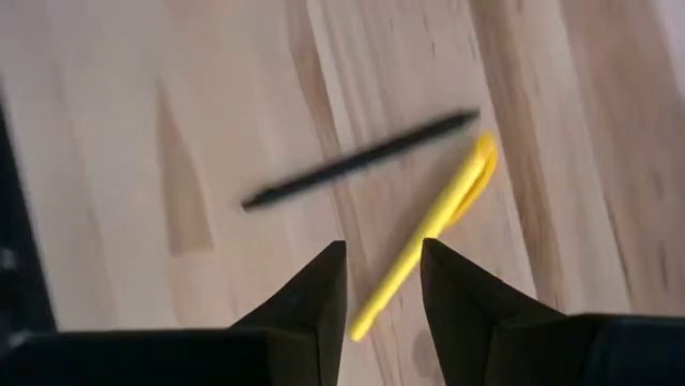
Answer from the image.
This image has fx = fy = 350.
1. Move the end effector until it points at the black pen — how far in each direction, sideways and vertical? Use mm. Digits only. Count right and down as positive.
(-5, -3)
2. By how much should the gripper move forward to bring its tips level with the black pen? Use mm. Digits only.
95
